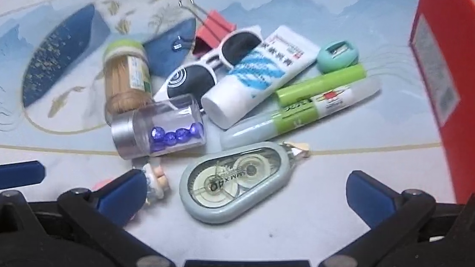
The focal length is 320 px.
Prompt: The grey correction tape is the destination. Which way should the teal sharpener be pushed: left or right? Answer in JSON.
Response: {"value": "left"}

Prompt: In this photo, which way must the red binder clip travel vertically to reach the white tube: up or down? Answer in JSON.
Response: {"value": "down"}

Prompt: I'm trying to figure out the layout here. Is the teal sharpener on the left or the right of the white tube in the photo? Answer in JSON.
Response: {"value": "right"}

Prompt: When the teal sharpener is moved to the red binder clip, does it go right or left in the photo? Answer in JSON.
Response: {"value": "left"}

